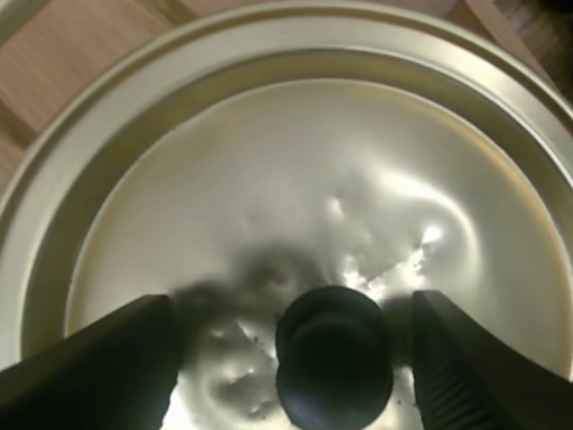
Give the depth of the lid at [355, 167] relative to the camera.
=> 12.8 cm.
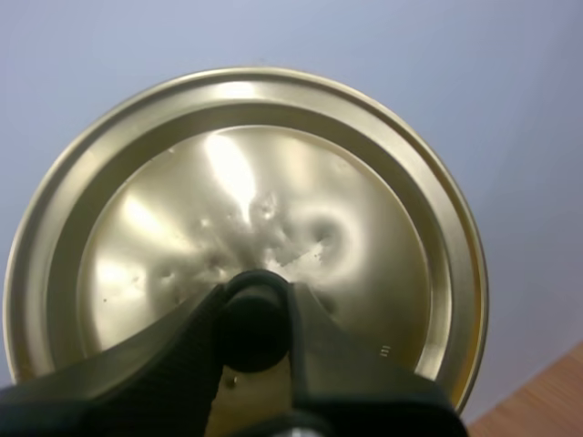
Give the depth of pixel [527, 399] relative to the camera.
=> 50.3 cm.
